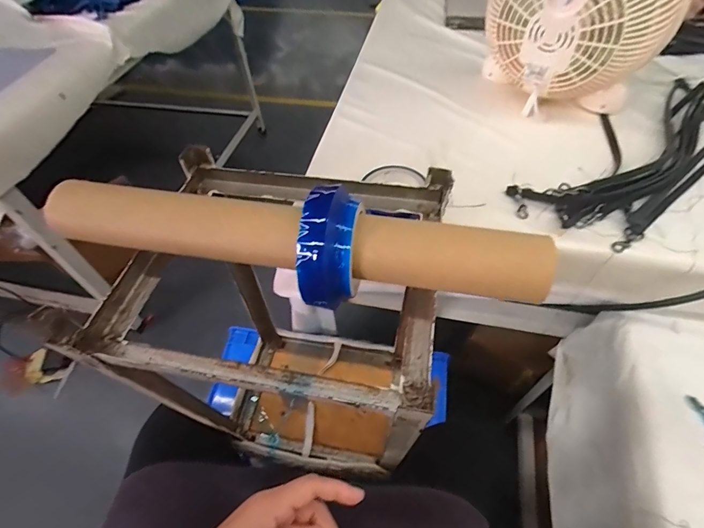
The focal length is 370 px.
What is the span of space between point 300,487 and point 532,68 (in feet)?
2.204

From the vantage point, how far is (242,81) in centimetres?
232.0

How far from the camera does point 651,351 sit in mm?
525

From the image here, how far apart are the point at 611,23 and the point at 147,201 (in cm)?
63.1

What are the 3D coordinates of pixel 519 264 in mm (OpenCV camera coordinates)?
(146, 1, 325)

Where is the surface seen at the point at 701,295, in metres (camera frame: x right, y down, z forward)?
(0.446, 0.041, 0.477)

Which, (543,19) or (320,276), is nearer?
(320,276)

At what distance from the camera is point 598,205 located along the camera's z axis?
502 mm

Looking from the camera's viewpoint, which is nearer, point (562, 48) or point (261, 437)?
point (562, 48)

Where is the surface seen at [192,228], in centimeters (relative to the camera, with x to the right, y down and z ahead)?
(-15.8, -3.5, 37.0)

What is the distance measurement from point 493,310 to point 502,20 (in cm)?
48.1

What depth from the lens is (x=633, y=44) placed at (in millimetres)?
533

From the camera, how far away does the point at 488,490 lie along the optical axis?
1086mm

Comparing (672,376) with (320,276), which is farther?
(672,376)

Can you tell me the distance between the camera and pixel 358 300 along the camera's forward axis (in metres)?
0.761

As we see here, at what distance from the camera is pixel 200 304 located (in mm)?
1490

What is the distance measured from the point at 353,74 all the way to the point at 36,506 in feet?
6.755

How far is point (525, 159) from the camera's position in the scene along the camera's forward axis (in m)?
0.592

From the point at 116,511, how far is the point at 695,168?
3.209 ft

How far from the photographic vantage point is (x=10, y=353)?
51.82 inches

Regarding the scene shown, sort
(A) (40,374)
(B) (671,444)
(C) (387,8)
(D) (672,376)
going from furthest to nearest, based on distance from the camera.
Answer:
(A) (40,374)
(C) (387,8)
(D) (672,376)
(B) (671,444)

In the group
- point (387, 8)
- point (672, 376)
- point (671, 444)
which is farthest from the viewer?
point (387, 8)

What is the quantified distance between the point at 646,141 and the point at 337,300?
59.9 cm
